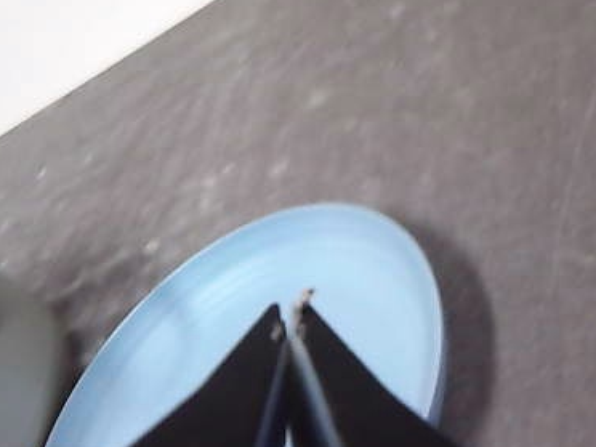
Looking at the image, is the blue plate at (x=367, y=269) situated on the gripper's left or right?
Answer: In this image, the blue plate at (x=367, y=269) sits on the gripper's right.
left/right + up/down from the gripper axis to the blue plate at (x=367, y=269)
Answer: To center the blue plate at (x=367, y=269) on the tool axis, the gripper moves 3.4 cm right and 7.6 cm down.
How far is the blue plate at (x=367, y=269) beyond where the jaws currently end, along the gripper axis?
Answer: Depth-wise, along the approach, the blue plate at (x=367, y=269) lies in front of the fingers by 16.4 cm.
